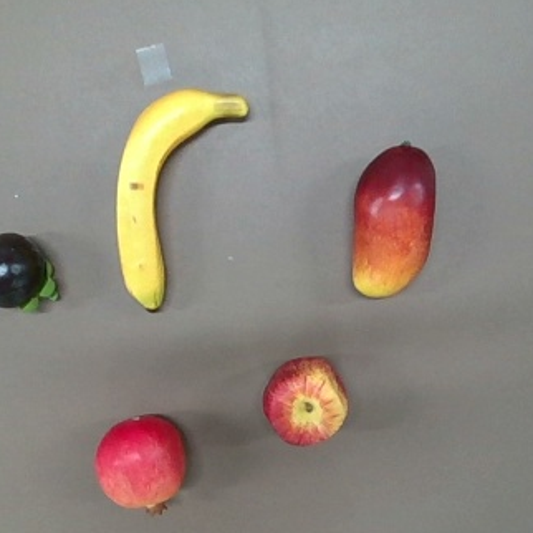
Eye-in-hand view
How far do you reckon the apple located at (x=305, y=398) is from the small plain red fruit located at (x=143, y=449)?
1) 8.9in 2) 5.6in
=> 2
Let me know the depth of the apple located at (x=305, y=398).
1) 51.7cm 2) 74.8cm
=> 1
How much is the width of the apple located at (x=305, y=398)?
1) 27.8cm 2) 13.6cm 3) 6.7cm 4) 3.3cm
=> 3
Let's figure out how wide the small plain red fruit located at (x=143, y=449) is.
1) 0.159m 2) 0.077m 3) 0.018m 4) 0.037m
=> 2
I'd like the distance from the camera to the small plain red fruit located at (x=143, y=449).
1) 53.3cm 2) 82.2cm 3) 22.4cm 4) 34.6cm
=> 1
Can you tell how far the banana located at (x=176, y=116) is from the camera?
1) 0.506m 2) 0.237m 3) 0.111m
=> 1
